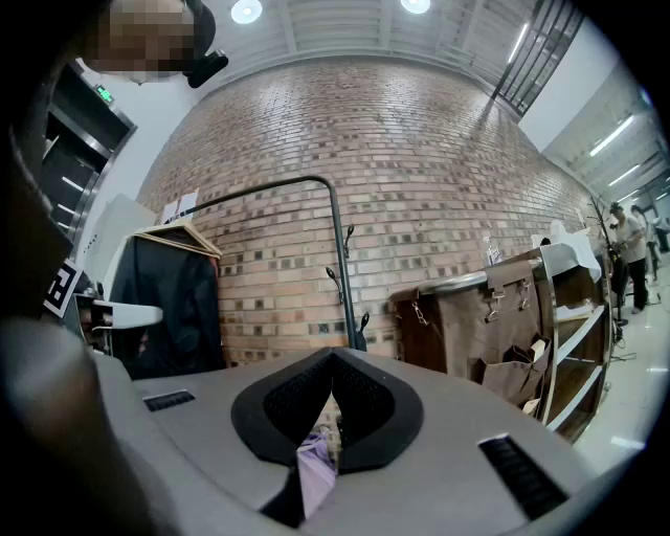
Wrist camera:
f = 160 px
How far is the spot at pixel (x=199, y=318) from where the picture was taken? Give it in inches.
22.7 in
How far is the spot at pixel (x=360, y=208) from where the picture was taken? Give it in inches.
31.2 in
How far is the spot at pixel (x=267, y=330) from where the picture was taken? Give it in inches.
26.8 in
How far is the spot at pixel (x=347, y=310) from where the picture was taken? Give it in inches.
17.9 in
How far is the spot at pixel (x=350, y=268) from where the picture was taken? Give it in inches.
28.5 in
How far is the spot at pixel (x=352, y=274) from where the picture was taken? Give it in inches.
28.3 in
